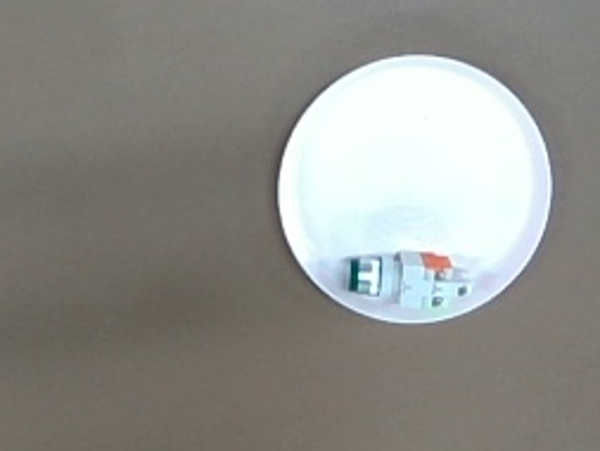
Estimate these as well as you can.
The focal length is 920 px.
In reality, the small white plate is 7.3 inches wide.
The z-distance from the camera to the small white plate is 24.9 inches.
